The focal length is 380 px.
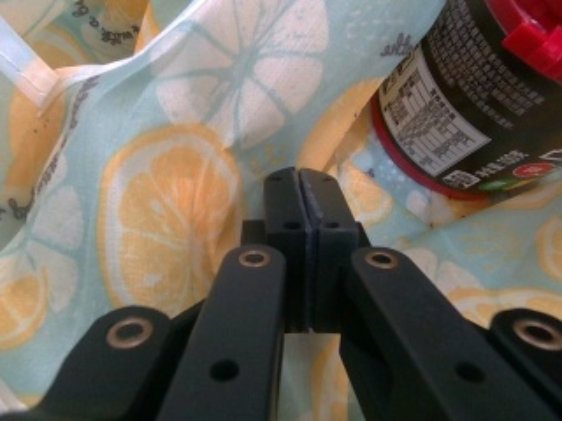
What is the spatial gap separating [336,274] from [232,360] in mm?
37

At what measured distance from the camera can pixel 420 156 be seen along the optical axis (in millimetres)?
115

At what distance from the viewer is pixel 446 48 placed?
9.2cm

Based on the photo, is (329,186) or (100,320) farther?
(329,186)

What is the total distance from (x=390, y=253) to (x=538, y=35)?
4.8 cm

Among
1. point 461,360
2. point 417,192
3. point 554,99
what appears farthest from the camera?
point 417,192

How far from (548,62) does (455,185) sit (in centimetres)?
5.0

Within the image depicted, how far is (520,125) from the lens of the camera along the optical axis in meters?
0.089

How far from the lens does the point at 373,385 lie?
6.9cm

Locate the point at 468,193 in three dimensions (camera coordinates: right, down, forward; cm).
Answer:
(5.9, -0.5, 12.2)

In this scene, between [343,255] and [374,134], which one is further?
[374,134]

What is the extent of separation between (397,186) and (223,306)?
8.2 cm

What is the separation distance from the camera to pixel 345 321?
0.082 m

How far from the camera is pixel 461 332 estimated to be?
0.184ft

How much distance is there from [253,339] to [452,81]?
0.078m

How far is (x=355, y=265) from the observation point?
7.2 centimetres

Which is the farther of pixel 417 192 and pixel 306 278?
pixel 417 192

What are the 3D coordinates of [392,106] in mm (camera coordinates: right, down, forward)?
(34, -32, 116)

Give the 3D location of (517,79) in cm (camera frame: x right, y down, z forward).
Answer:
(5.0, -2.8, 8.1)

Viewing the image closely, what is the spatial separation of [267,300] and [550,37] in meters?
0.069

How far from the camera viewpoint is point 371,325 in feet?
0.213

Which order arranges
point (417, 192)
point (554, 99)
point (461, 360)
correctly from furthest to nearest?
point (417, 192) → point (554, 99) → point (461, 360)

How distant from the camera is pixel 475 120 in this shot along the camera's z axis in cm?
9.4
